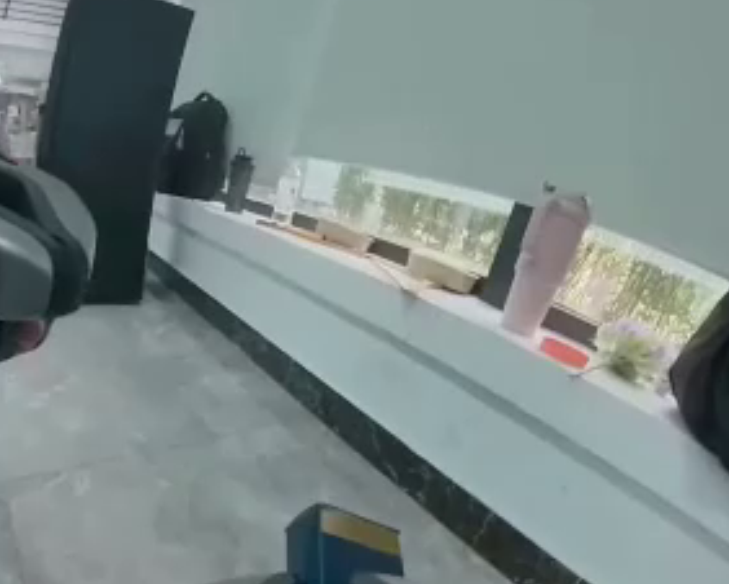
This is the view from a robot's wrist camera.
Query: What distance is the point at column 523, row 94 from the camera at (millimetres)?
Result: 840 millimetres
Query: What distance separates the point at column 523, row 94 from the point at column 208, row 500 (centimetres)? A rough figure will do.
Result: 104 centimetres
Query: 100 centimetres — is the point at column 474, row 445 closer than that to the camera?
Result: yes
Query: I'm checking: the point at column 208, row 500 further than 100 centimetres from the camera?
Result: no
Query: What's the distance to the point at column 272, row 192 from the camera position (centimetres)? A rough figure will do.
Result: 142 centimetres
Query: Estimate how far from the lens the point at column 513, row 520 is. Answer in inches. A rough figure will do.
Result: 23 inches
